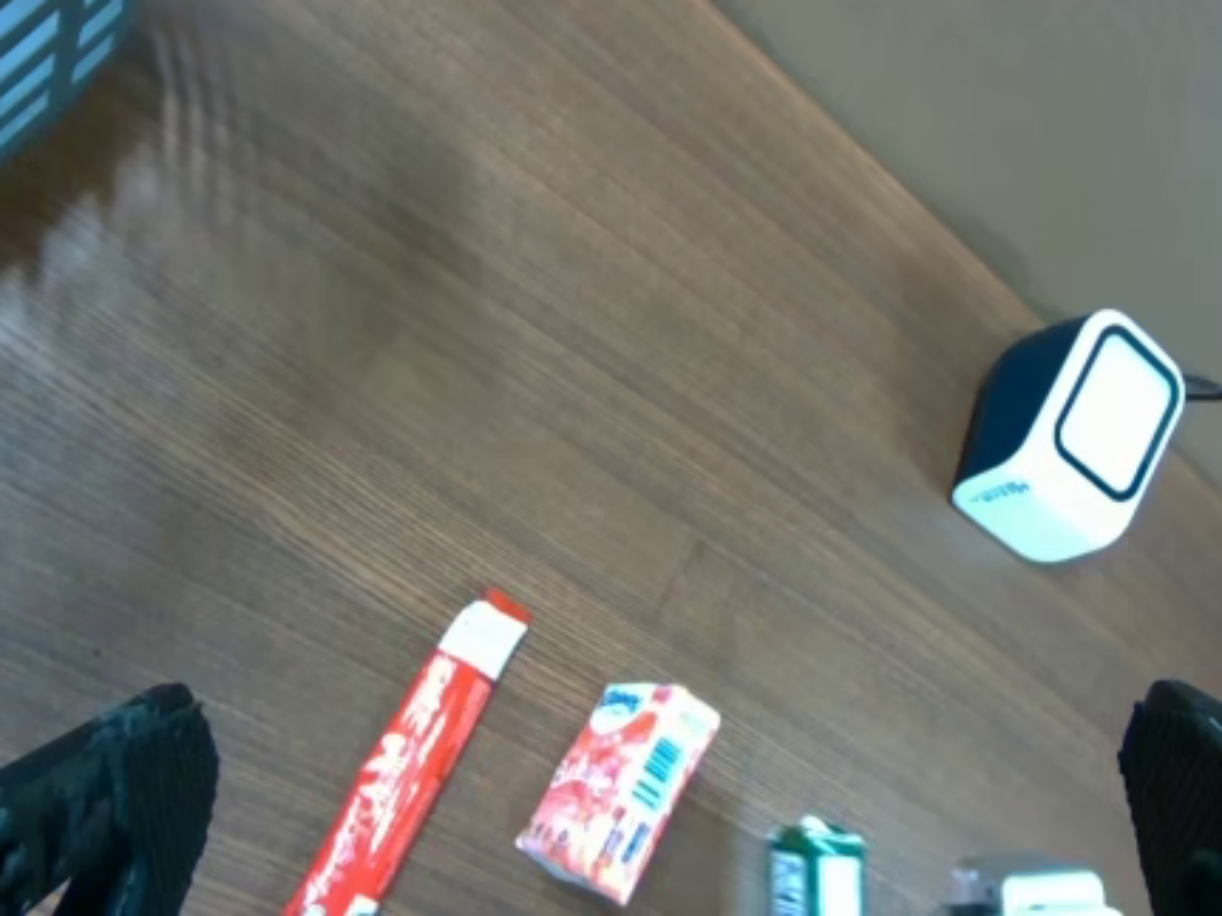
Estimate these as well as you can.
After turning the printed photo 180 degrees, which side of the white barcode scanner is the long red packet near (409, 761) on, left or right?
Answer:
right
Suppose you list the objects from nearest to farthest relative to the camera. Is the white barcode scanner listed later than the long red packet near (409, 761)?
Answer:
yes
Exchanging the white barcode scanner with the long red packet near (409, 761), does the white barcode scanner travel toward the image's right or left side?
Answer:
left
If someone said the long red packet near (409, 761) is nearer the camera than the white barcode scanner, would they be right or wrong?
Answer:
right
